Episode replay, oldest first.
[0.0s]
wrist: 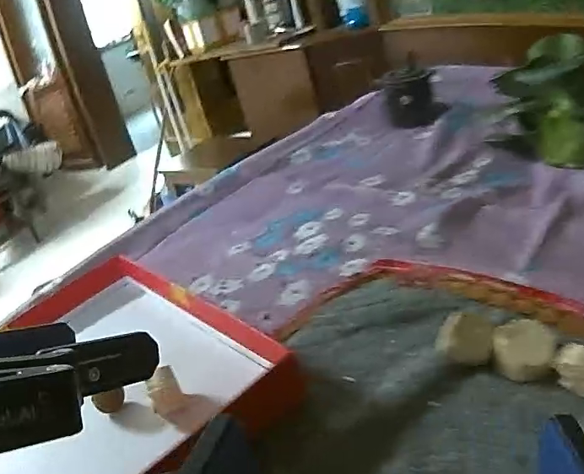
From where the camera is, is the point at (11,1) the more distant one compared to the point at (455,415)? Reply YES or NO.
YES
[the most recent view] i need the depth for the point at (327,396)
268 mm
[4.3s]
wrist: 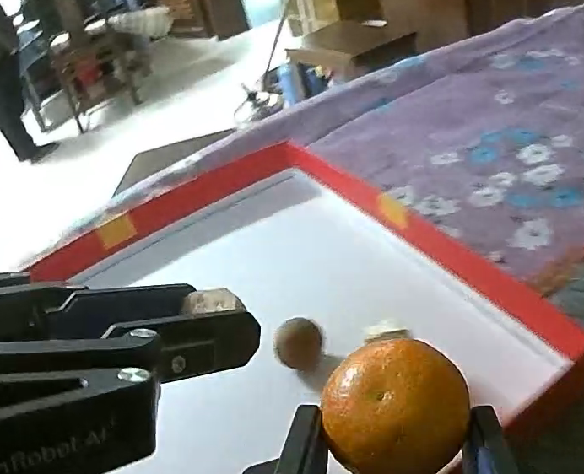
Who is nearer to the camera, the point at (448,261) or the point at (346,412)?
the point at (346,412)
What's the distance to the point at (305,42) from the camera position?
1620 mm
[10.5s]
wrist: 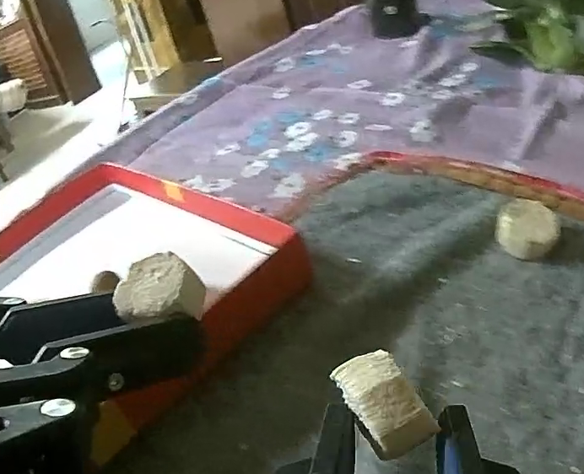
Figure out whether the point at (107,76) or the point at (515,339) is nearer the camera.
the point at (515,339)
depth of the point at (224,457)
207 mm
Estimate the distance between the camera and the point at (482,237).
266 mm
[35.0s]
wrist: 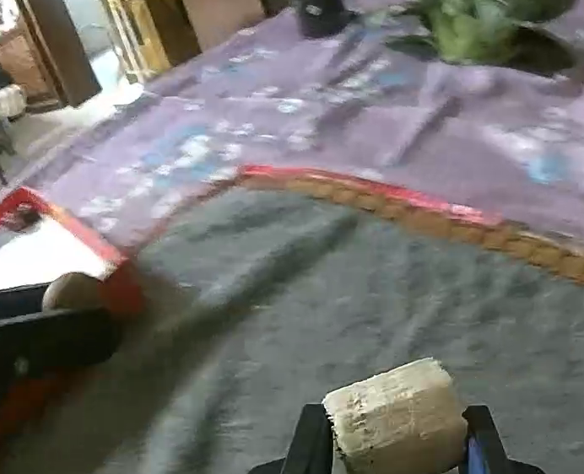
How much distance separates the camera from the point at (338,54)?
503 mm
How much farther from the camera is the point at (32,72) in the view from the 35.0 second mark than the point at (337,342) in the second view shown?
3480 mm
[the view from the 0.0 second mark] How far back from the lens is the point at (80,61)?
3532 mm
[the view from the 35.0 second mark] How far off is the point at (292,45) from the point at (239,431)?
483 mm
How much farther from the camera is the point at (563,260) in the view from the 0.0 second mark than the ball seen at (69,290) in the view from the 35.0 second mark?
143 mm
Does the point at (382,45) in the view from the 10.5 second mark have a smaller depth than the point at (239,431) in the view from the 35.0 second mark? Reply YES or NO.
NO
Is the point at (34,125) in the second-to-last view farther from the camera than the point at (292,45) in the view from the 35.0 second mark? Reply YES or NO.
YES
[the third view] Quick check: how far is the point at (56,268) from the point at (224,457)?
226 mm
